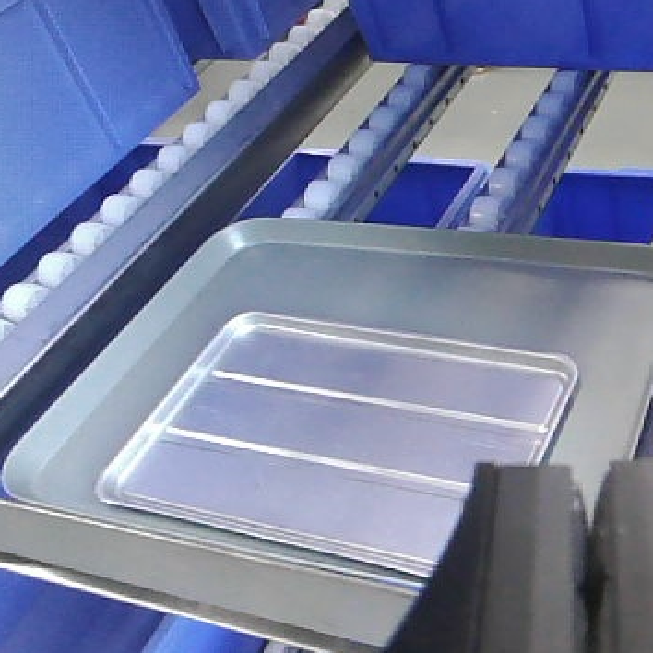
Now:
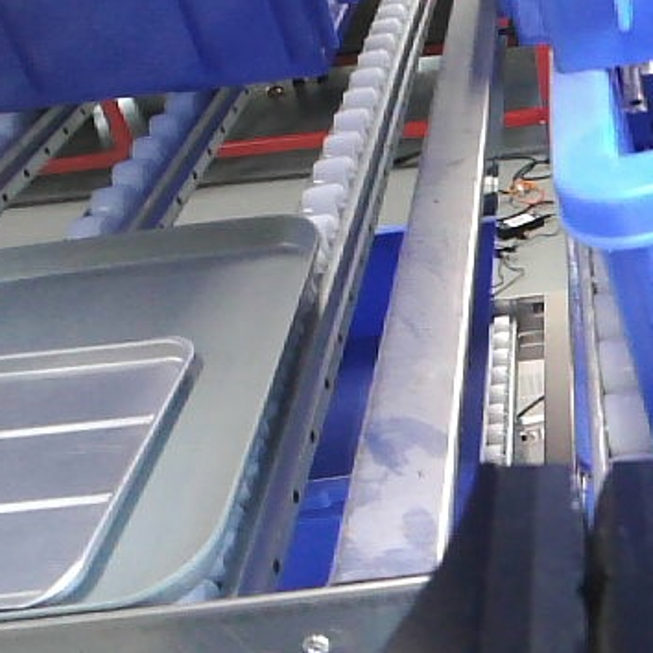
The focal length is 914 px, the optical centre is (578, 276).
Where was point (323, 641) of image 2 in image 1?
out of view
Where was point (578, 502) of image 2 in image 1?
on the gripper
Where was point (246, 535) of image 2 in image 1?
hidden
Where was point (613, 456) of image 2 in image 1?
out of view
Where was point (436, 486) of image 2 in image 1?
out of view
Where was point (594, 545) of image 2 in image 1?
on the gripper
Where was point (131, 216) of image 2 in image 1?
[520, 197]
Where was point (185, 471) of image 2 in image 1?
hidden
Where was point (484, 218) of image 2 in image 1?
out of view
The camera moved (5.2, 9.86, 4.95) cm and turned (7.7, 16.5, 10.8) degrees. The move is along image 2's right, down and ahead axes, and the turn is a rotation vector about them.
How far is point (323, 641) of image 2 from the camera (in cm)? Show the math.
Same point in image 1: out of view, so can't triangulate
Depth ≈ 31.0 cm
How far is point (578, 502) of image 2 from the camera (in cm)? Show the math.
Same point in image 1: it moves with the camera, so can't triangulate
Depth ≈ 10.4 cm
